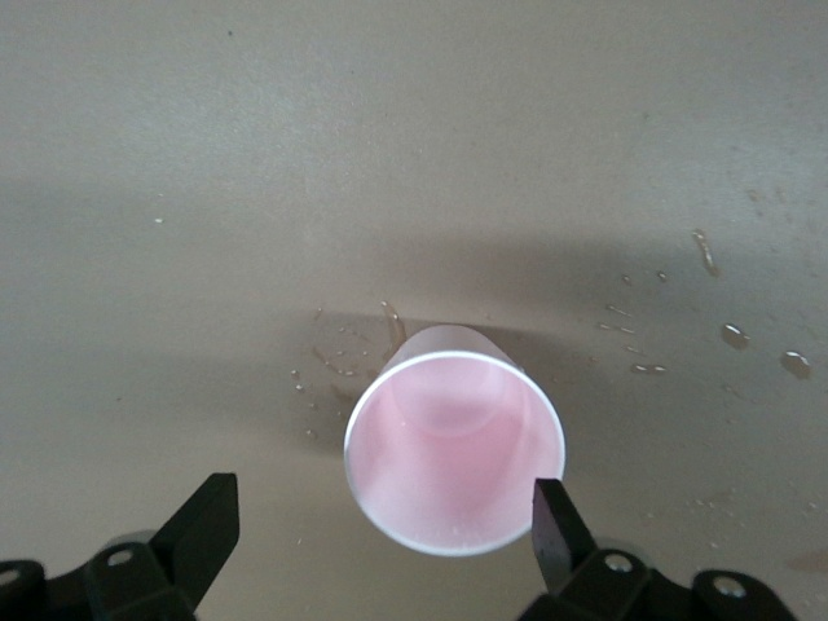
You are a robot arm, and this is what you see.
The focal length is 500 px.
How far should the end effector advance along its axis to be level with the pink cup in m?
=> 0.093
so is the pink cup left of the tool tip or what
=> Nope
